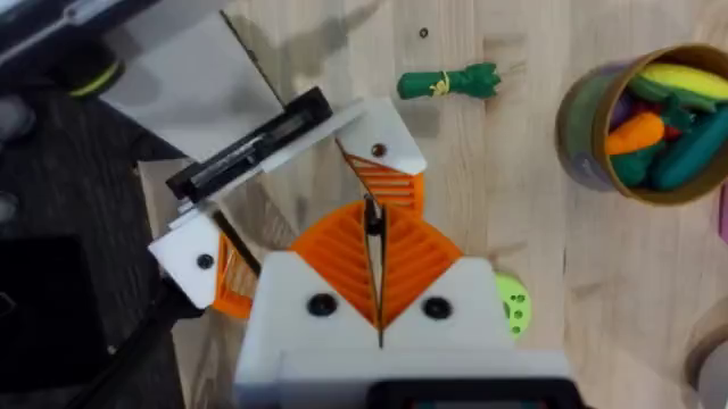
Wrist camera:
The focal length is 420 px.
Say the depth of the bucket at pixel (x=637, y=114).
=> About 15 inches
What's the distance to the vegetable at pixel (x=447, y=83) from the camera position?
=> About 16 inches
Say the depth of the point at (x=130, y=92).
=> About 6 inches
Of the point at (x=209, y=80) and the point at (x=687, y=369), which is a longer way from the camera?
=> The point at (x=687, y=369)
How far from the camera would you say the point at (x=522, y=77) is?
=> About 17 inches
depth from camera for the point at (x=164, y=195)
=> About 17 inches
